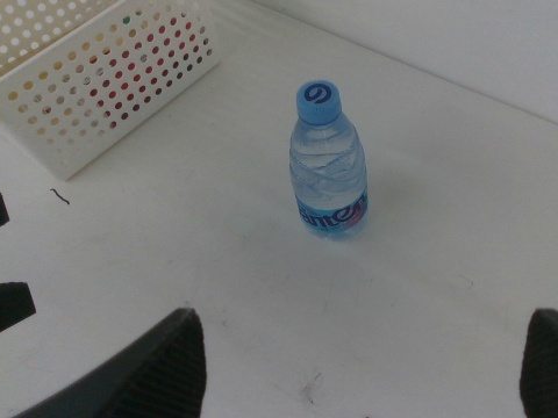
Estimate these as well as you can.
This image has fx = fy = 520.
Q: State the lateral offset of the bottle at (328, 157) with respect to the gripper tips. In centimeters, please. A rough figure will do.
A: 1 cm left
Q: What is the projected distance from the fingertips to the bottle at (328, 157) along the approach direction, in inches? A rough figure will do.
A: about 11 in
